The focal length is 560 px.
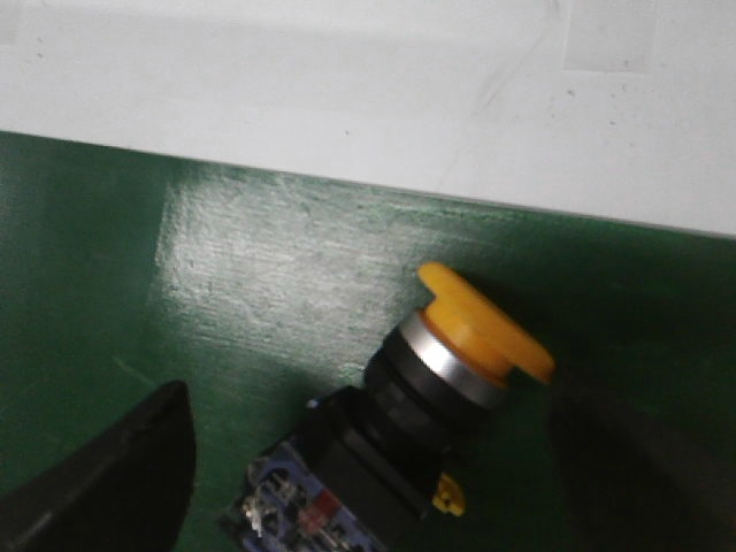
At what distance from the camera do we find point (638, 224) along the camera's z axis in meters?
0.148

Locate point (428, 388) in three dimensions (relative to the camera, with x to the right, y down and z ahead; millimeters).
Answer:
(14, 27, 121)

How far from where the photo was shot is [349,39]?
23.8cm

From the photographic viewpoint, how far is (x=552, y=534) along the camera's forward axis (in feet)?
0.482

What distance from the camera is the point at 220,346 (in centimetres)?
16.7

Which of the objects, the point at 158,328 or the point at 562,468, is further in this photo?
the point at 158,328

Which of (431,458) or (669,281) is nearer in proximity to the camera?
(431,458)

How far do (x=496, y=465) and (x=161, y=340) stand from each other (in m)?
0.102

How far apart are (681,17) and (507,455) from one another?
0.580 feet

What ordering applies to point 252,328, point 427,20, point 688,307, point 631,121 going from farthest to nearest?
1. point 427,20
2. point 631,121
3. point 252,328
4. point 688,307

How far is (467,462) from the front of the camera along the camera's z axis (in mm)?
152

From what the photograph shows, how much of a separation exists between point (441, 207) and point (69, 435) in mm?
131

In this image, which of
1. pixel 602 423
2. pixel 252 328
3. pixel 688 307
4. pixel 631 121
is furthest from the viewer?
pixel 631 121

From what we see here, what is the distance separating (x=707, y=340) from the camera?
0.469 feet

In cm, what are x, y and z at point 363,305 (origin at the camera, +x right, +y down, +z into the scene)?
(0.0, 1.2, 16.0)

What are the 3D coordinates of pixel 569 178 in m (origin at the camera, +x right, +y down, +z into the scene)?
(0.077, -0.031, 0.213)

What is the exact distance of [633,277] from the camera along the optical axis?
0.482 feet

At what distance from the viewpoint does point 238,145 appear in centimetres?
23.9

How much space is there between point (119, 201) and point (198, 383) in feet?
0.201

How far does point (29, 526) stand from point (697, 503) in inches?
3.13

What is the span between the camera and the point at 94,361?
6.84 inches

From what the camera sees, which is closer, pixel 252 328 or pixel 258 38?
pixel 252 328

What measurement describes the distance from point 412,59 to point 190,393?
15.4 cm
